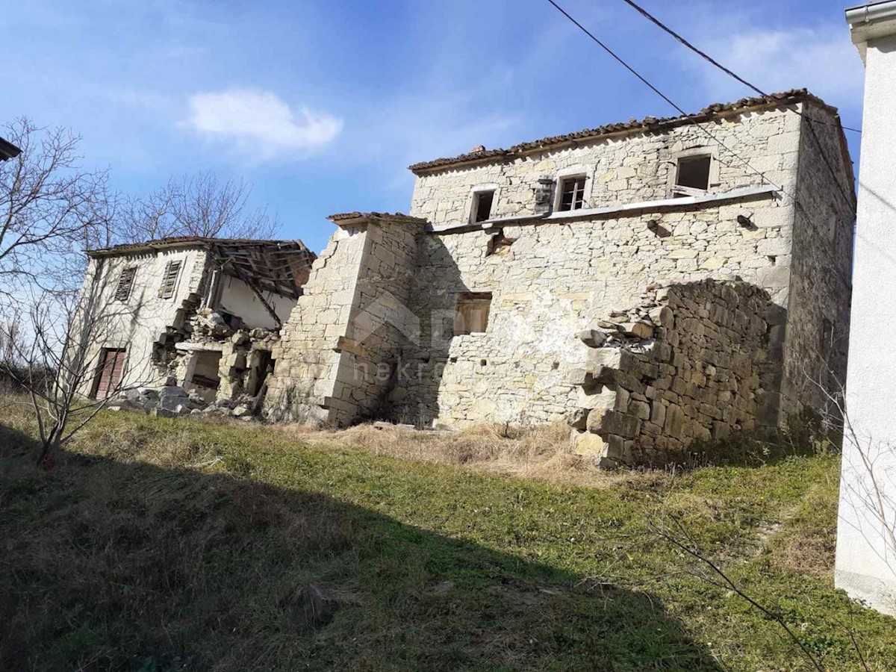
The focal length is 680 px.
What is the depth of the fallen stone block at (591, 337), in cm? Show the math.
Edges: (577, 334), (605, 342)
True span ≈ 37.6 cm
Span in the image = √((605 − 577)² + (342 − 334)²) = 29 px
Depth = focal length × true span / span in the image = 680 × 37.6 / 29 = 881.7 cm
